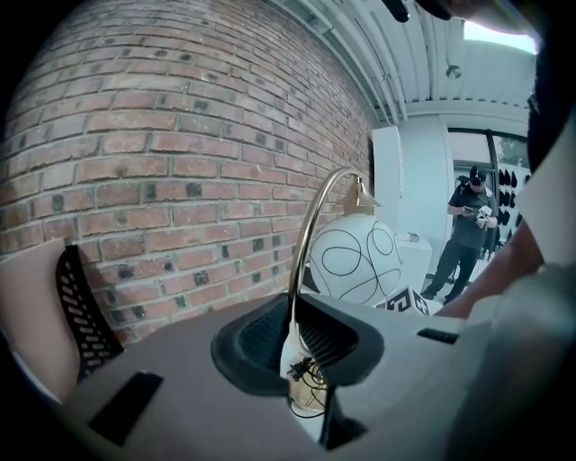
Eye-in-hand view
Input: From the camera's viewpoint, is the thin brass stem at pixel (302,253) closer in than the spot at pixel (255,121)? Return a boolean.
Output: true
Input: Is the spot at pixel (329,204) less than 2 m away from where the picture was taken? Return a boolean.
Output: true
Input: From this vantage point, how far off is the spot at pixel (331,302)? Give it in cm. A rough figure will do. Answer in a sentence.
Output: The z-distance from the camera to the spot at pixel (331,302) is 9 cm.
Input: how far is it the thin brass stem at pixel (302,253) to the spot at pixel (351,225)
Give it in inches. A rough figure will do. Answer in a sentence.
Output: The direct distance between the thin brass stem at pixel (302,253) and the spot at pixel (351,225) works out to 3 in.
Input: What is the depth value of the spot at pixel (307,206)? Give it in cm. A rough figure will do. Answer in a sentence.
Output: The spot at pixel (307,206) has a depth from the camera of 60 cm.
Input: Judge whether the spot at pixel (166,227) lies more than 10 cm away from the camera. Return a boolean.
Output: true
